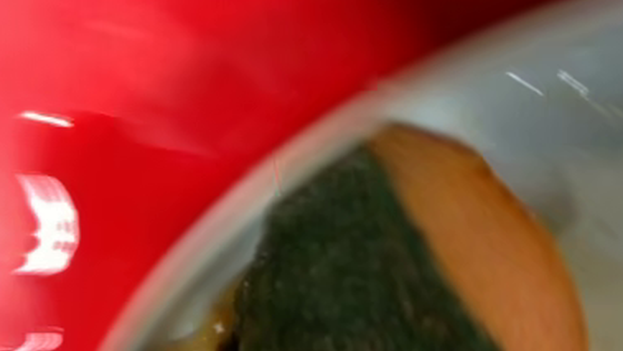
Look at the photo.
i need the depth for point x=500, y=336 8.3 cm
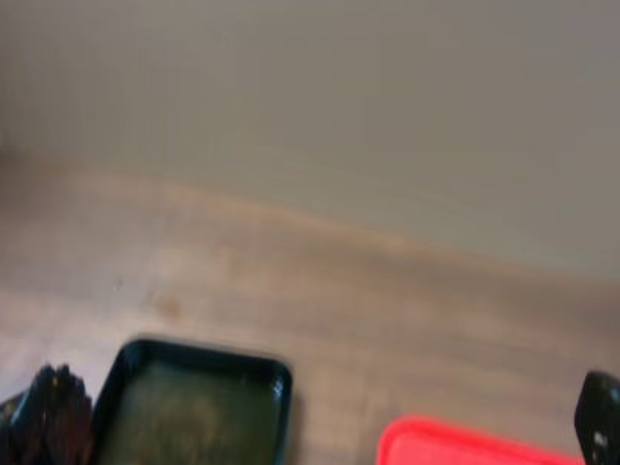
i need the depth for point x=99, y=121 76.2 cm
